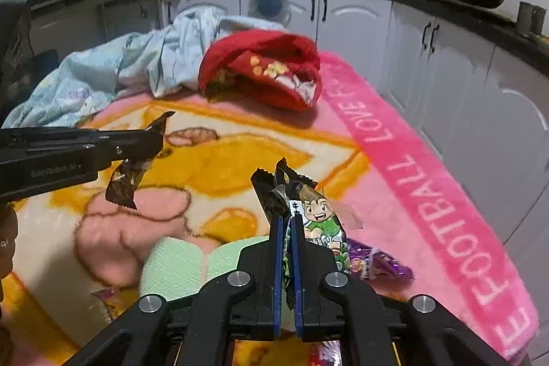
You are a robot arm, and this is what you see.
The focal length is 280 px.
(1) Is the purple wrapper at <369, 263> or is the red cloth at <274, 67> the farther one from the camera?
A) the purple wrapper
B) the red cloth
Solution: B
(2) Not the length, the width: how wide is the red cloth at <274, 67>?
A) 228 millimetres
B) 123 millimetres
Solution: B
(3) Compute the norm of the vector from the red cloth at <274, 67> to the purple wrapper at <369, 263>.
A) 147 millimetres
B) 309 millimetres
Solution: B
